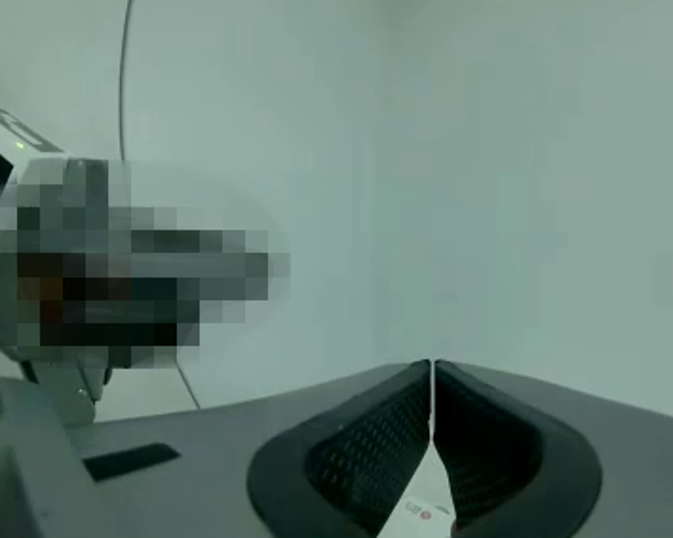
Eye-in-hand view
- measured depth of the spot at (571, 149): 496 mm
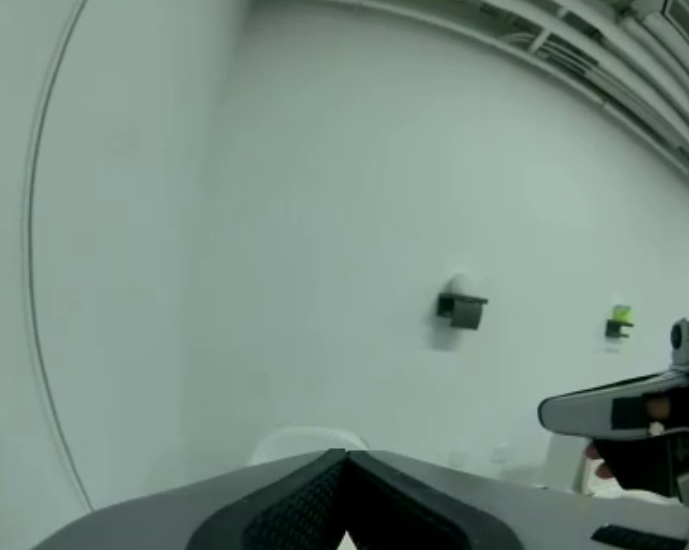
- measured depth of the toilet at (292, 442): 730 mm
